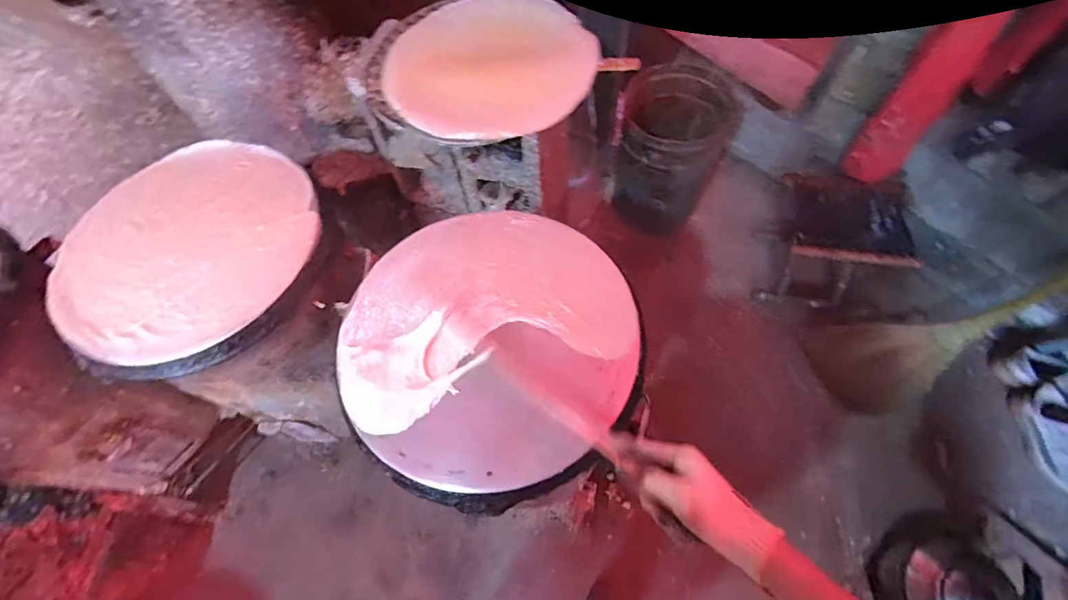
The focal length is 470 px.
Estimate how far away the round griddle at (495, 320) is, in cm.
58.6
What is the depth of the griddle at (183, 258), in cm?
69.0
